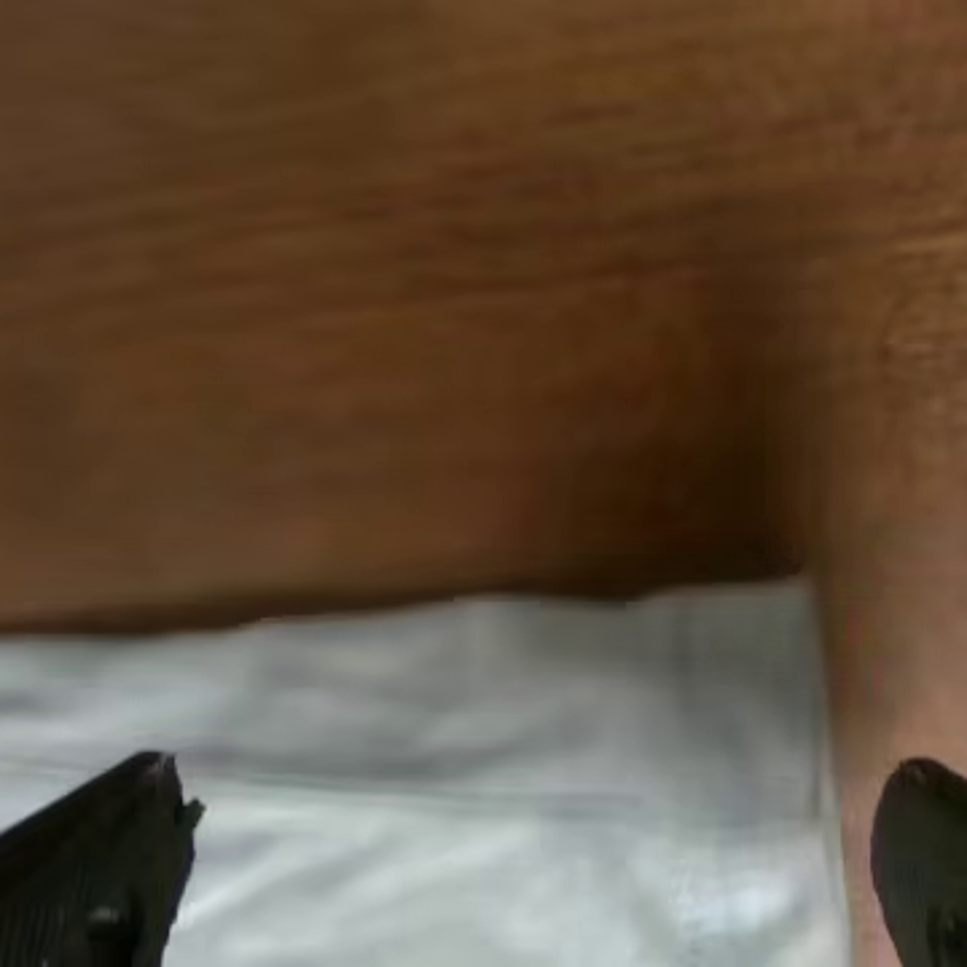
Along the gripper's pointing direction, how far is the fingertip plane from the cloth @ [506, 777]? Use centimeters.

Around 2.6 cm to go.

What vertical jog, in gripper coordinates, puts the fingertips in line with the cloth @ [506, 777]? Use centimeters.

Move the gripper 2.1 cm down.

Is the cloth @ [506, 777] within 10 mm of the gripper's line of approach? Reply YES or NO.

NO.

